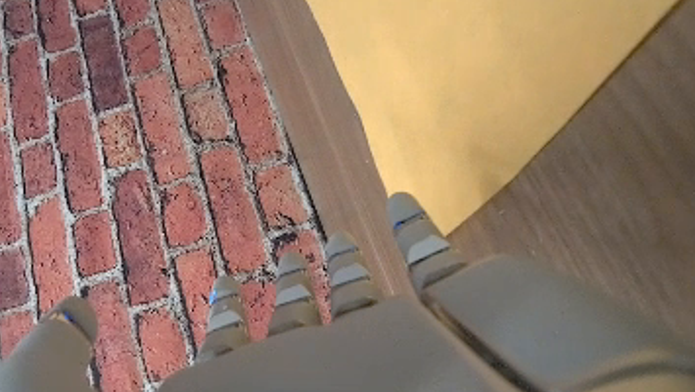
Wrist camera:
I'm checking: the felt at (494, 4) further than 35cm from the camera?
No
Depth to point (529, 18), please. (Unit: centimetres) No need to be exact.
18
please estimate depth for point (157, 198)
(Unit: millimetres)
582
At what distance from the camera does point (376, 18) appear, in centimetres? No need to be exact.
29
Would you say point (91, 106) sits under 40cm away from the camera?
No
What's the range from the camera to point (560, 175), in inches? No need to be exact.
7
